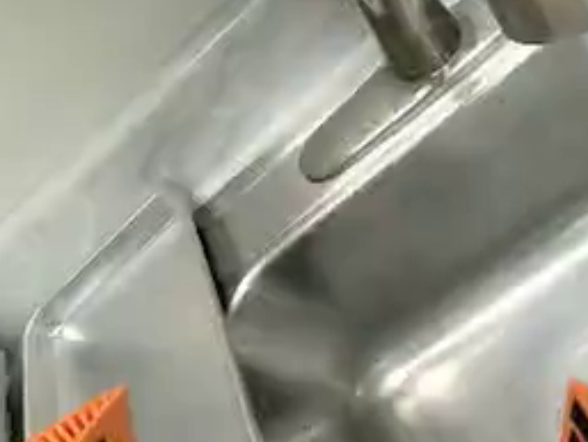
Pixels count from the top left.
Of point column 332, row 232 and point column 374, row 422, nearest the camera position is point column 332, row 232.
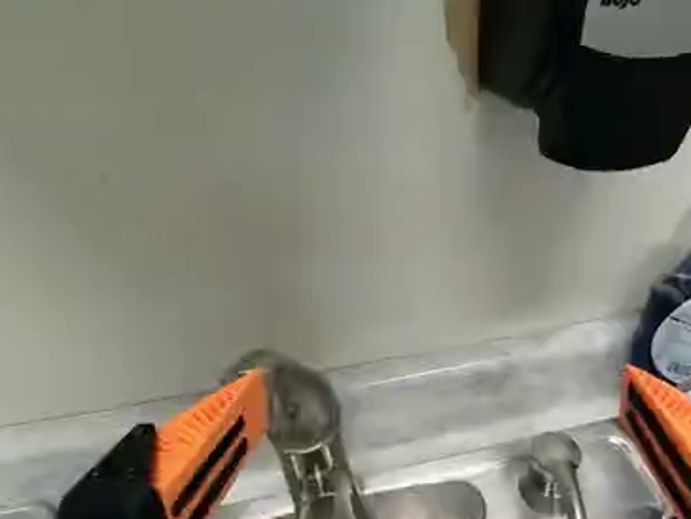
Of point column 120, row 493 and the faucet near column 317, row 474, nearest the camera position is point column 120, row 493.
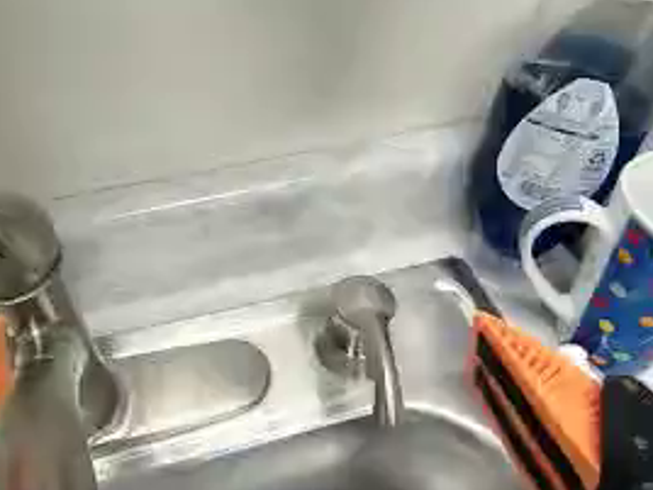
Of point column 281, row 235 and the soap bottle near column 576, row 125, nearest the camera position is the soap bottle near column 576, row 125.
